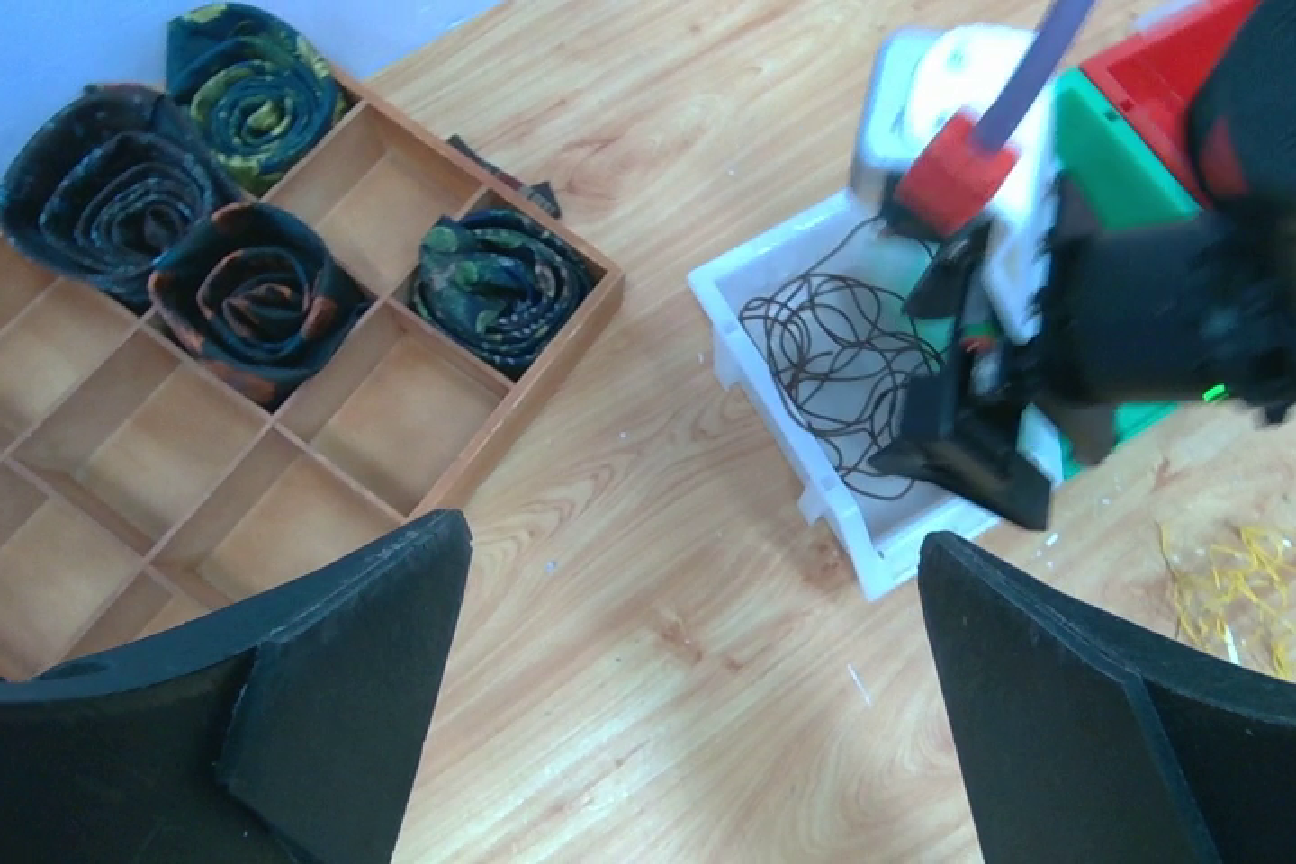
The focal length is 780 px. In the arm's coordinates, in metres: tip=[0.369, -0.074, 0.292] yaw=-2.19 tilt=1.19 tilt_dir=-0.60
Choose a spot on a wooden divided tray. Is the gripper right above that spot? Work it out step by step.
Wooden divided tray: at (132, 499)
Spot straight below the gripper: (723, 637)
Offset right in the image: about -0.307 m
Offset up in the image: about 0.061 m
Image right, in the arm's axes = (cos(yaw), sin(yaw)) = (cos(-2.19), sin(-2.19)) = (-0.580, -0.814)
Image up, in the arm's axes = (-sin(yaw), cos(yaw)) = (0.814, -0.580)
Move = offset right * image right + offset up * image up = -0.307 * (-0.580, -0.814) + 0.061 * (0.814, -0.580) = (0.228, 0.215) m
Target = tip + move = (0.369, -0.074) + (0.228, 0.215) = (0.597, 0.141) m
Distance to move = sqrt(0.228^2 + 0.215^2) = 0.313 m
Lined up (within 0.02 m)? 0.313 >= 0.02, so no
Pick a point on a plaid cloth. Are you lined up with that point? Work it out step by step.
Plaid cloth: at (258, 301)
Spot straight below the gripper: (723, 637)
Offset right in the image: about -0.239 m
Offset up in the image: about 0.158 m
Image right, in the arm's axes = (cos(yaw), sin(yaw)) = (cos(-2.19), sin(-2.19)) = (-0.580, -0.814)
Image up, in the arm's axes = (-sin(yaw), cos(yaw)) = (0.814, -0.580)
Move = offset right * image right + offset up * image up = -0.239 * (-0.580, -0.814) + 0.158 * (0.814, -0.580) = (0.267, 0.103) m
Target = tip + move = (0.369, -0.074) + (0.267, 0.103) = (0.636, 0.029) m
Distance to move = sqrt(0.267^2 + 0.103^2) = 0.286 m
Lined up (within 0.02 m)? 0.286 >= 0.02, so no
